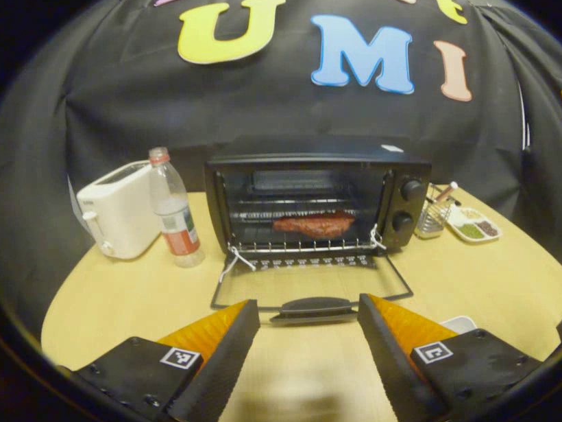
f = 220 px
How far back is the toaster @ column 119, row 211 relative to the door handle @ column 315, row 307, as seen by the camera? (Unit: millimeters)
Estimated 84 millimetres.

Which is the more faraway one, the surface at column 138, row 85 or the counter @ column 478, row 282?
The surface at column 138, row 85.

Can you tell how far the surface at column 378, row 65 is from the camera? (Unit: millimeters)
Close to 501 millimetres.

Length of the straight line joining the counter @ column 478, row 282 and the toaster @ column 119, row 211? (Unit: millimeters)
About 704 millimetres.

Check: the surface at column 201, row 141 nearer than 1000 millimetres to camera?
Yes.

Along the viewing direction, how far away is the surface at column 471, row 229? (Unit: millimeters)
Roughly 406 millimetres from the viewpoint.

The surface at column 369, row 60 nearer to the lens than the surface at column 153, row 187?
No.

Tell me the distance from the viewpoint to the surface at column 213, row 302. (Unit: millimeters)
Roughly 310 millimetres.

